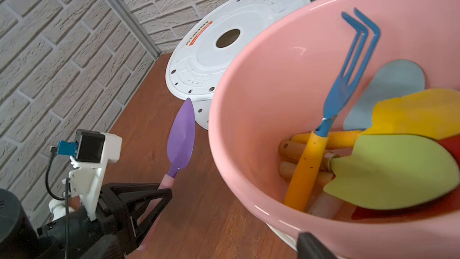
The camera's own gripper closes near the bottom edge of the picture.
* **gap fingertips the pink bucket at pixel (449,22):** 23.2 cm
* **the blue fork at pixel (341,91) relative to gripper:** 13.3 cm right; 2.1 cm up; 14.4 cm forward
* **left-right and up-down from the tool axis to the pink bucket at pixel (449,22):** 18.4 cm right; 8.1 cm up
